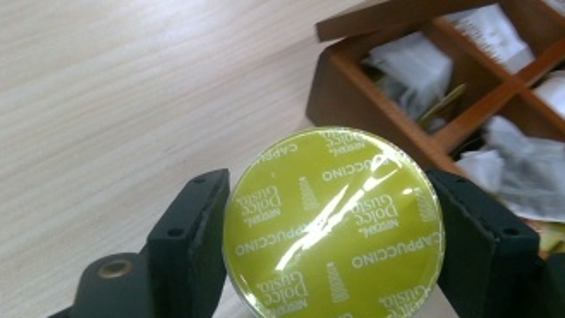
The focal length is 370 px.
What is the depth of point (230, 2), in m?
0.249
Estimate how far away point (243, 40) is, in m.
0.236
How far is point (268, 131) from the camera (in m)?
0.208
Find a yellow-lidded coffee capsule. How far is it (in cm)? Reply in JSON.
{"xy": [334, 229], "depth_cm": 7.7}
